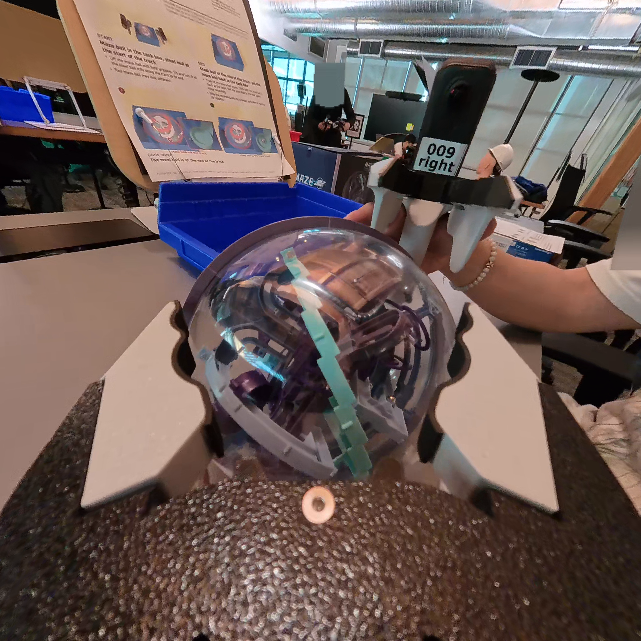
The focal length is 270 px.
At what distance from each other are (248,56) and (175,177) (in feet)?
0.970

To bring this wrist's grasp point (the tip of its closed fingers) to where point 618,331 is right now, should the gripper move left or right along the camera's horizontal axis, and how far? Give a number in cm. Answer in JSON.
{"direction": "right", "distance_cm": 106.6}

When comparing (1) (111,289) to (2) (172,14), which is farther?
(2) (172,14)

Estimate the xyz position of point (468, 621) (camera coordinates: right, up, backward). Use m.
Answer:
(0.021, -0.042, -0.038)

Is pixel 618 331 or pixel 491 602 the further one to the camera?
pixel 618 331

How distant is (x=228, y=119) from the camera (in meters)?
0.459

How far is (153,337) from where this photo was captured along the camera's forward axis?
0.098m

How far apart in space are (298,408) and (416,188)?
0.651 ft

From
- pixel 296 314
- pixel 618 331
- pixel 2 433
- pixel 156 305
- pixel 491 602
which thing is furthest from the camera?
pixel 618 331

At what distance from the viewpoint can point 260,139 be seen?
1.669ft

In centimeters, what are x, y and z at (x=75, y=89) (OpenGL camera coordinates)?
(-108.2, 102.0, -119.0)

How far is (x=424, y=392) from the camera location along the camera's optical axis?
0.443ft

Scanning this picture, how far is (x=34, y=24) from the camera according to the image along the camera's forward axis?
3.308 feet

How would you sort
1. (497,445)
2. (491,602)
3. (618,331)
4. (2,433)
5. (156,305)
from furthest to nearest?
(618,331), (156,305), (2,433), (497,445), (491,602)

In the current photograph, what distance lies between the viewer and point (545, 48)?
4926 millimetres

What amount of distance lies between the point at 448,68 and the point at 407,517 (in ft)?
0.960

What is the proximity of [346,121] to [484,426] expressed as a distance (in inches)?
134.53

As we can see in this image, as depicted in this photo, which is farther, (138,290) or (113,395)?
(138,290)

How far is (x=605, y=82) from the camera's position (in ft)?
16.294

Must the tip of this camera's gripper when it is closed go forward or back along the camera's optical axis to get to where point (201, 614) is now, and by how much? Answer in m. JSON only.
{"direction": "back", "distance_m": 0.114}

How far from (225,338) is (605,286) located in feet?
1.540

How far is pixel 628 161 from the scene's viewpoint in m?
2.743

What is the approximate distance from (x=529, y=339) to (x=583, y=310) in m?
0.070

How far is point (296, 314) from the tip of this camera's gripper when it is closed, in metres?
0.035

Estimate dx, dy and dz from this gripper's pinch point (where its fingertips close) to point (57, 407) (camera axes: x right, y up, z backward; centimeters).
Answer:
(-19.4, -7.9, -4.5)

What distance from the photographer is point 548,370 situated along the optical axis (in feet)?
4.925

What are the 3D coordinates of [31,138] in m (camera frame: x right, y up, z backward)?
(-1.218, 0.767, -1.135)
